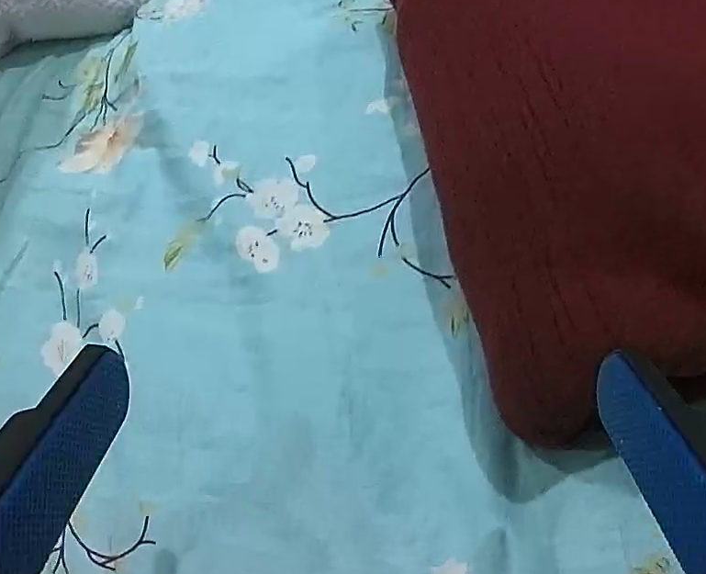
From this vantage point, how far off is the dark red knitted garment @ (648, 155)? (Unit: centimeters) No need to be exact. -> Around 18 cm
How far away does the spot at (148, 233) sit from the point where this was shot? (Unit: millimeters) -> Around 291 mm
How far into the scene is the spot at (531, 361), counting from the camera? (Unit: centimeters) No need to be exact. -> Around 18 cm
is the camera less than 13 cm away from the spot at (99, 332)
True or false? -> False
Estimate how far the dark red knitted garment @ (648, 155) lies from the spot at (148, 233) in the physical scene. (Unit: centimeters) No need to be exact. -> Around 25 cm
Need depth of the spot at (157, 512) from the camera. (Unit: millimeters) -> Around 222 mm
